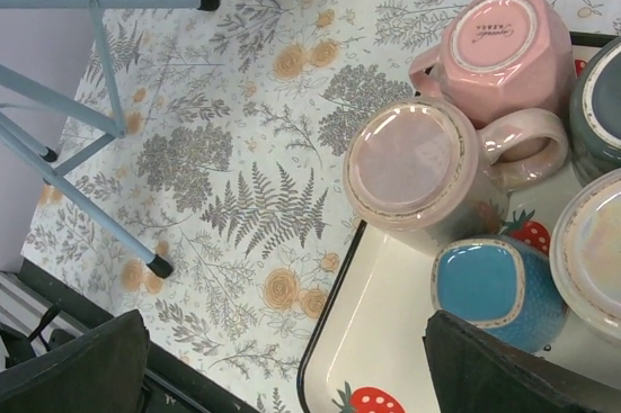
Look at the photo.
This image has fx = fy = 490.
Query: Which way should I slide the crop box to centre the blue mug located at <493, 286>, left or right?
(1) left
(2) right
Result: (2) right
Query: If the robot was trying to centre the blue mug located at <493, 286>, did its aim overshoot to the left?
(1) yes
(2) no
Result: (1) yes
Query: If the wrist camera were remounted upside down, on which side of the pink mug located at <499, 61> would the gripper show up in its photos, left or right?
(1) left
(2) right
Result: (2) right
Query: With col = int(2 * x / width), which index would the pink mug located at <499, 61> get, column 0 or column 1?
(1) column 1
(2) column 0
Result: (1) column 1
